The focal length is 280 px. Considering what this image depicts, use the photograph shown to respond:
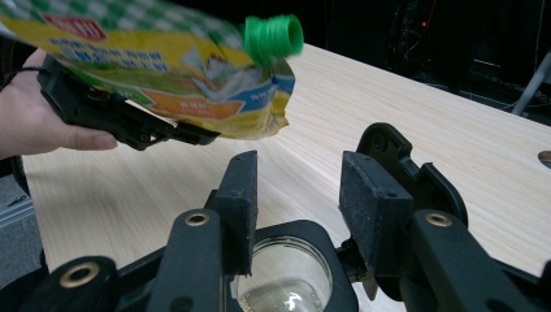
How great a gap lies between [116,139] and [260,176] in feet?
0.546

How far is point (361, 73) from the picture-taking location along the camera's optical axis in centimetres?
55.9

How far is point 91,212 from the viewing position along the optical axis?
1.022ft

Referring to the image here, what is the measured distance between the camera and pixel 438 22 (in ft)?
5.613

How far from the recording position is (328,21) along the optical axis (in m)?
1.550

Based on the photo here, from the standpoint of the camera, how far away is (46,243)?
11.15 inches

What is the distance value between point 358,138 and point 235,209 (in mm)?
352

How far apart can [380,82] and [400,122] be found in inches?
5.33

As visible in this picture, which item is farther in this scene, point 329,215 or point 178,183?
point 178,183

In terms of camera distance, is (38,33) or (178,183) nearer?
(38,33)

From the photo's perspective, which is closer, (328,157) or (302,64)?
(328,157)

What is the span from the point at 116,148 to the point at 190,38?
0.329m

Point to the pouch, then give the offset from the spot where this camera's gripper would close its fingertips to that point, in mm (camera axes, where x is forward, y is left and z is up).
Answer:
(163, 83), offset (53, 74, 49)

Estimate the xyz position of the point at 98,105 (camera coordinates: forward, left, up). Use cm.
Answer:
(20.9, 13.2, 3.7)

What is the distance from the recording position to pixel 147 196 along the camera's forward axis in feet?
1.071

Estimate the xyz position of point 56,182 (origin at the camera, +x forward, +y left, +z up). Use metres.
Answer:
(0.349, 0.272, -0.034)

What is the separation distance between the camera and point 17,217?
1173 millimetres

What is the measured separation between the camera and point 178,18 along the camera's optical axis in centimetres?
12.1
